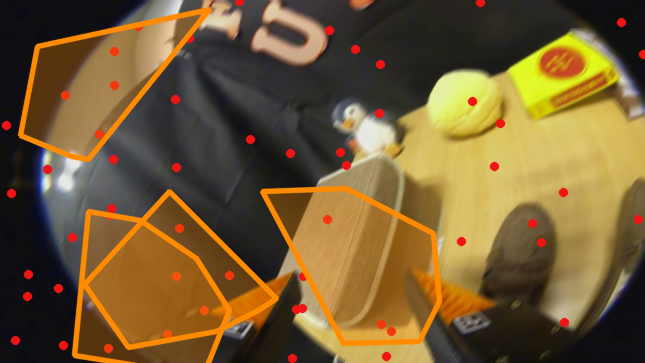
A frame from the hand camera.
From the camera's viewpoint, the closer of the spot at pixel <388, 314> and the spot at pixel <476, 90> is the spot at pixel <388, 314>.
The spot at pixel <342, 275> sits 0.21 meters from the camera.
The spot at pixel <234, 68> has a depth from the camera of 0.89 meters.
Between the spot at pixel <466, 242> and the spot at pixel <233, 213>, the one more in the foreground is the spot at pixel <466, 242>.
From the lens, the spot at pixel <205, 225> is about 0.79 meters away.
